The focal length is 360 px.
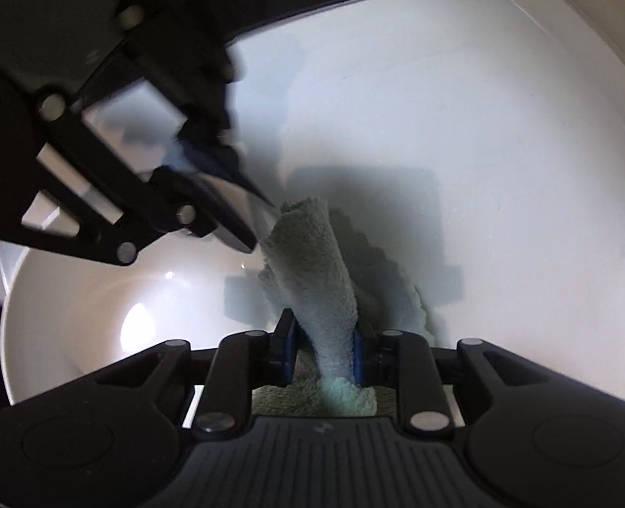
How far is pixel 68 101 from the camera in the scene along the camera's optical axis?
112 mm

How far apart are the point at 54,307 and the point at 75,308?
0.02 metres

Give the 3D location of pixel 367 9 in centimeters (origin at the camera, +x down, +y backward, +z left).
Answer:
(-23.9, -29.4, -5.3)

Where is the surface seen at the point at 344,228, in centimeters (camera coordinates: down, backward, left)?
(-1.6, -23.5, -2.1)

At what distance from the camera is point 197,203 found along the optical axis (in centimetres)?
19.7

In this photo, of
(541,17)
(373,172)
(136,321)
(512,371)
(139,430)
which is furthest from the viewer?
(541,17)

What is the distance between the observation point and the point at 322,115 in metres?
0.26

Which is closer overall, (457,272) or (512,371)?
(512,371)

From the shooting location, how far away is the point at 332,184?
0.24 meters

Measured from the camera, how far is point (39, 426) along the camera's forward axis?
0.05 metres

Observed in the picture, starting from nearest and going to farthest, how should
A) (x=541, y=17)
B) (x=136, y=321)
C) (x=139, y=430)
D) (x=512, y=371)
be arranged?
(x=139, y=430) < (x=512, y=371) < (x=136, y=321) < (x=541, y=17)

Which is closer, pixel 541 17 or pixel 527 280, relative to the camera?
pixel 527 280

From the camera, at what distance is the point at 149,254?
219 mm

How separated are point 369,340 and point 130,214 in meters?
0.13

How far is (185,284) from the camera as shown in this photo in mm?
217

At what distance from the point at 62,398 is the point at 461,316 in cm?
22.5

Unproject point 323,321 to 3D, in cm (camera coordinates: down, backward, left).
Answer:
(2.1, -11.3, -0.3)

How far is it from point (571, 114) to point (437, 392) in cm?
36.4

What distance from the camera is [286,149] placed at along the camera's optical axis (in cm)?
24.6

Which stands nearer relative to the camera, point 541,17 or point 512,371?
point 512,371

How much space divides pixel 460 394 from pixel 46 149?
0.17m

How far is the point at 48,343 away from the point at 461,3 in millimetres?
503

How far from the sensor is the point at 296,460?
0.165 ft
